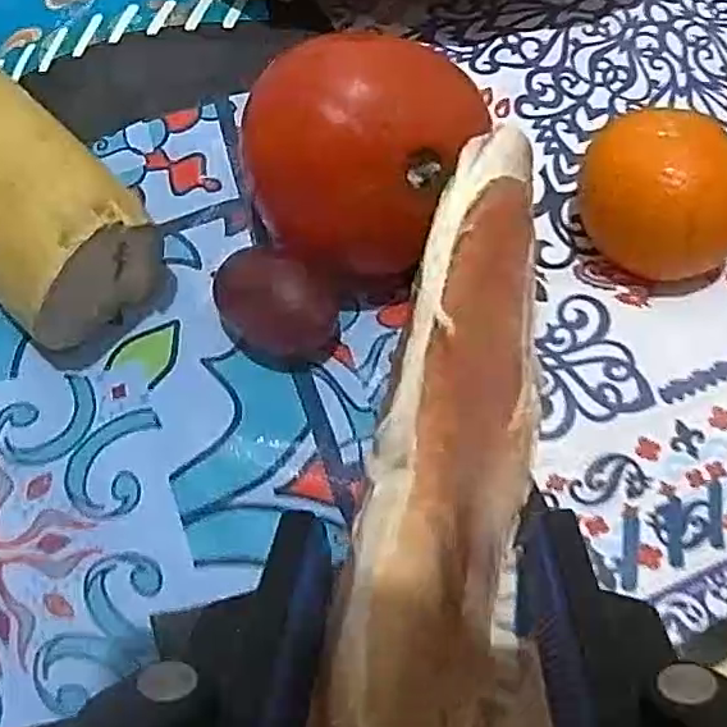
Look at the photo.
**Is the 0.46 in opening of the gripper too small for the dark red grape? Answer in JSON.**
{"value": true}

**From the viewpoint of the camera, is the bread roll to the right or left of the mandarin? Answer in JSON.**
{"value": "left"}

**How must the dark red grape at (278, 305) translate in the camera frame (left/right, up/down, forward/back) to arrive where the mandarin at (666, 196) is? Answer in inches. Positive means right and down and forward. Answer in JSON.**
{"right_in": 2.9, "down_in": -0.8, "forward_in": 0.2}

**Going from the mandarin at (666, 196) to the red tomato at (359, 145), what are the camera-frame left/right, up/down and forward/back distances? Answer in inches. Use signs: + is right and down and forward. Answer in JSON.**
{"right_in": -2.3, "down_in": -0.2, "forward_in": -0.6}

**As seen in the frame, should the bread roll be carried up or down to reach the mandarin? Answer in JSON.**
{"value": "up"}

